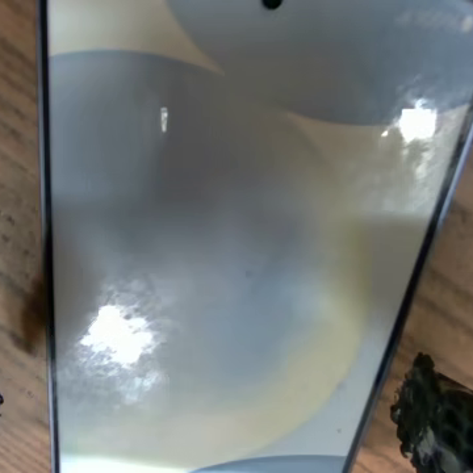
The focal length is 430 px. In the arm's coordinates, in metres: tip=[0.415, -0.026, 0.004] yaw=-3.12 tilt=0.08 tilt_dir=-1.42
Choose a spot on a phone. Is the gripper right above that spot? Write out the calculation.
Phone: at (258, 122)
Going straight down, the gripper lands at: (200, 375)
Offset right in the image ≈ 0.010 m
Offset up in the image ≈ 0.057 m
Image right, in the arm's axes = (cos(yaw), sin(yaw)) = (cos(-3.12), sin(-3.12)) = (-1.000, -0.022)
Image up, in the arm's axes = (-sin(yaw), cos(yaw)) = (0.022, -1.000)
Move = offset right · image right + offset up · image up = 0.010 · (-1.000, -0.022) + 0.057 · (0.022, -1.000) = (-0.009, -0.057) m
Target = tip + move = (0.415, -0.026) + (-0.009, -0.057) = (0.406, -0.083) m
Length of the move = √((-0.009)² + (-0.057)²) = 0.058 m
Lined up (within 0.02 m)? 0.058 ≥ 0.02, so no
